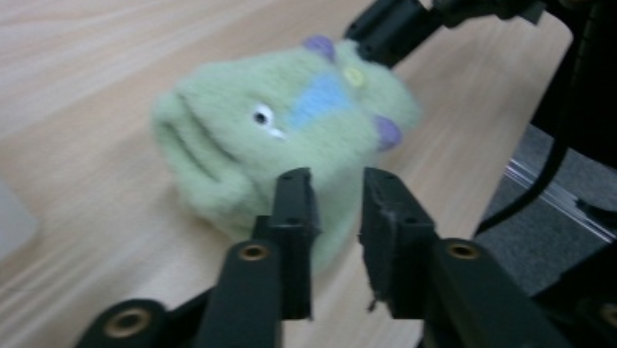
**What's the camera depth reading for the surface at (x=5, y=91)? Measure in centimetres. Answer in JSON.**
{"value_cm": 16.3}

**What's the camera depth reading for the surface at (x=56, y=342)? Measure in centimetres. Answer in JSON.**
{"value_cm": 11.7}

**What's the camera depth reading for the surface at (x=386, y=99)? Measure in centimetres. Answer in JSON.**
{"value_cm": 15.4}

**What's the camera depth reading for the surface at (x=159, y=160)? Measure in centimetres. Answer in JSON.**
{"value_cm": 16.2}

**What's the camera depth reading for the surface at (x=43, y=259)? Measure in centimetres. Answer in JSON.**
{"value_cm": 12.9}

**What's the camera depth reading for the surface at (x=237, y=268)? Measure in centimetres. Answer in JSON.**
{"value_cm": 6.4}

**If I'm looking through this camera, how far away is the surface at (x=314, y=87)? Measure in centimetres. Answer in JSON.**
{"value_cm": 12.3}

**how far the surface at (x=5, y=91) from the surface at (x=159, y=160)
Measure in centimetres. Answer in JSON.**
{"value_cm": 8.0}

